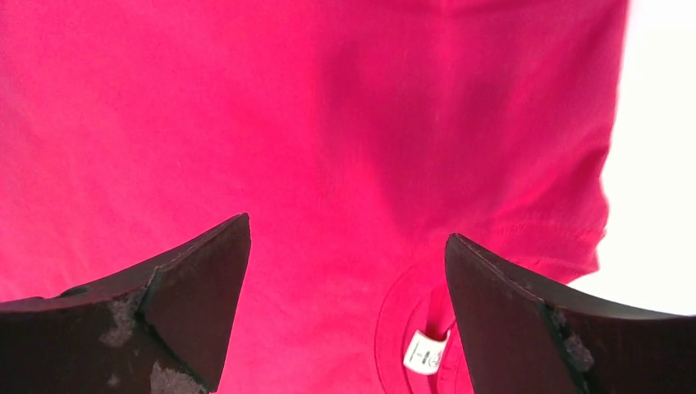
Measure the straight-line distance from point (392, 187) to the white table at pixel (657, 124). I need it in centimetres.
12.3 cm
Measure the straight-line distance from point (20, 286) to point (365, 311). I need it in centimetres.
36.0 cm
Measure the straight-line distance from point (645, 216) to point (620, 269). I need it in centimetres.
3.0 cm
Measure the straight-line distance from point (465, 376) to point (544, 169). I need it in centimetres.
13.7 cm
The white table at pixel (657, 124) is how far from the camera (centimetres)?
15.5 cm
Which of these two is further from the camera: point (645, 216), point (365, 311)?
point (365, 311)
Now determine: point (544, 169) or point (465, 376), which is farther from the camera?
point (465, 376)
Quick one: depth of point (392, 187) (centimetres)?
20.1 cm
